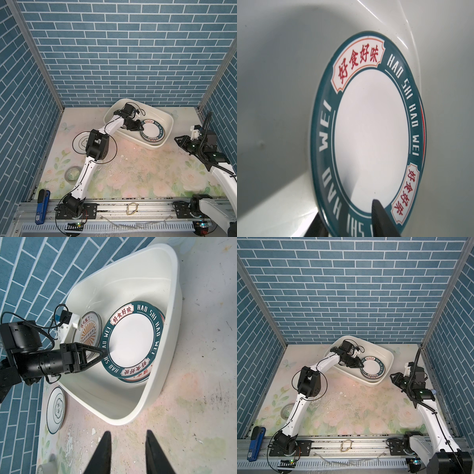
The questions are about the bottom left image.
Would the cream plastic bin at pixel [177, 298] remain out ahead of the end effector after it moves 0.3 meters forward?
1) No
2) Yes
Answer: 1)
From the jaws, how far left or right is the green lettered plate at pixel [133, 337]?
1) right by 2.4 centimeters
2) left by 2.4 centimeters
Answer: 1)
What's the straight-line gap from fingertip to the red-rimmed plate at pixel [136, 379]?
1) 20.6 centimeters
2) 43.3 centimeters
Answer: 1)
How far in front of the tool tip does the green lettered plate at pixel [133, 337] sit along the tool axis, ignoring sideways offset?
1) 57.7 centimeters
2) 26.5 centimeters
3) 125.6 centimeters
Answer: 2)
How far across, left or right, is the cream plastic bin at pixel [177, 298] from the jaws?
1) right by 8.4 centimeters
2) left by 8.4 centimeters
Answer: 1)
